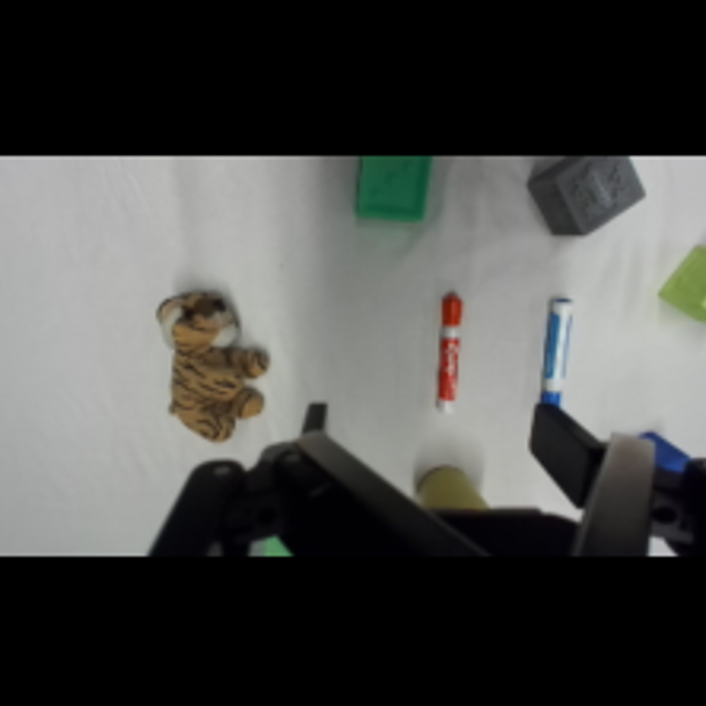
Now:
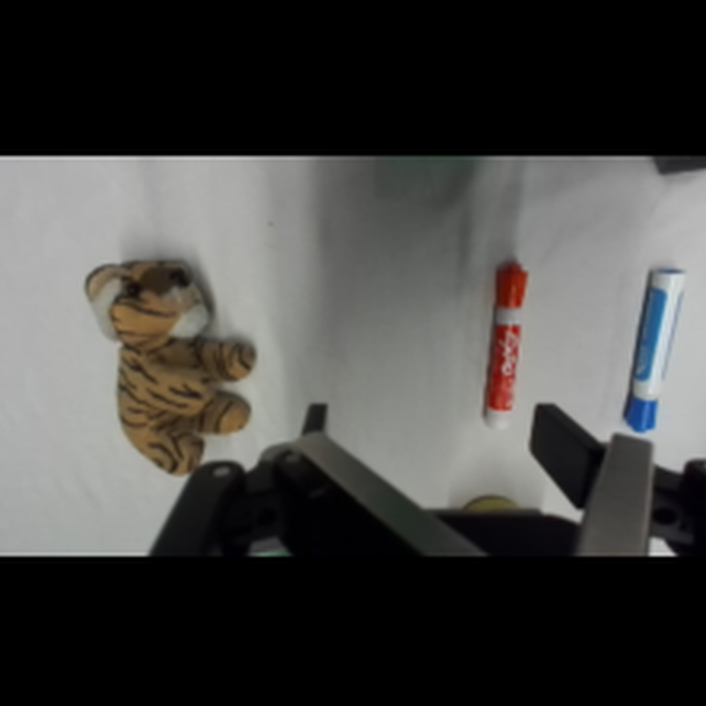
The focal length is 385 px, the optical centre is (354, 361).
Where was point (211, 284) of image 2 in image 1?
[238, 308]
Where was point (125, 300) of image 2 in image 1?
[183, 321]
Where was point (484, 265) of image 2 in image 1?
[433, 296]
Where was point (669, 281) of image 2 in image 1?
[562, 308]
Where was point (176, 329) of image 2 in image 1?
[216, 340]
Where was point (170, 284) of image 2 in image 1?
[213, 310]
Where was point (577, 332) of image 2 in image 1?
[501, 343]
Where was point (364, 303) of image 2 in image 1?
[348, 322]
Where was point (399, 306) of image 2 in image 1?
[373, 324]
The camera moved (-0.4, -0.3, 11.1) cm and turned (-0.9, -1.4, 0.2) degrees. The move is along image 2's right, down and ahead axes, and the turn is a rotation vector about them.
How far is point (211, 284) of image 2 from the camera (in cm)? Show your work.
Match in image 1: (238, 308)
Lens distortion: small
With the camera's turn undone = (238, 308) rotated by (0.9, 1.4, -0.2) degrees = (248, 303)
Shift in x = 248 - 211 = 37 px
Pixels from centre = 248 - 354 = -106 px
Depth = (focal length × move right - pixels from centre × move ahead) / shift = (385 × (-0.4) - (-106) × 11.1) / 37 = (-154 - (-1176.6)) / 37 = 1022.6 / 37 = 27.6 cm
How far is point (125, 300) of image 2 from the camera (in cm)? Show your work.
Match in image 1: (183, 321)
Lens distortion: small
With the camera's turn undone = (183, 321) rotated by (0.9, 1.4, -0.2) degrees = (194, 316)
Shift in x = 194 - 125 = 69 px
Pixels from centre = 194 - 354 = -160 px
Depth = (focal length × move right - pixels from centre × move ahead) / shift = (385 × (-0.4) - (-160) × 11.1) / 69 = (-154 - (-1776)) / 69 = 1622 / 69 = 23.5 cm
